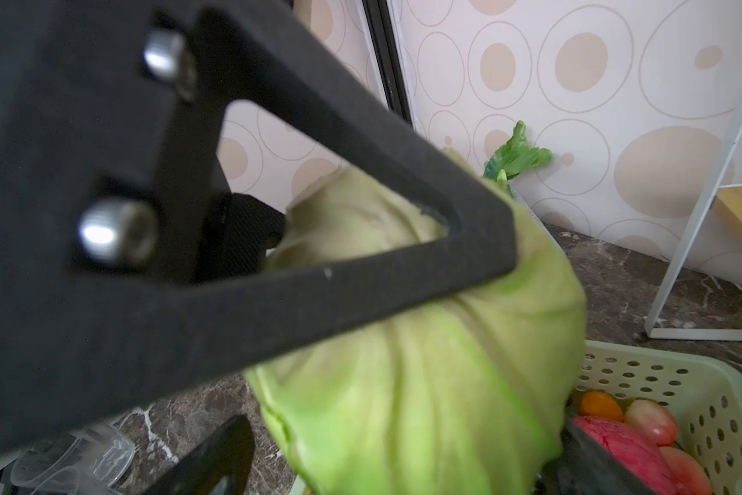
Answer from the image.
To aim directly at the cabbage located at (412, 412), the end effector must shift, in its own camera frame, up.
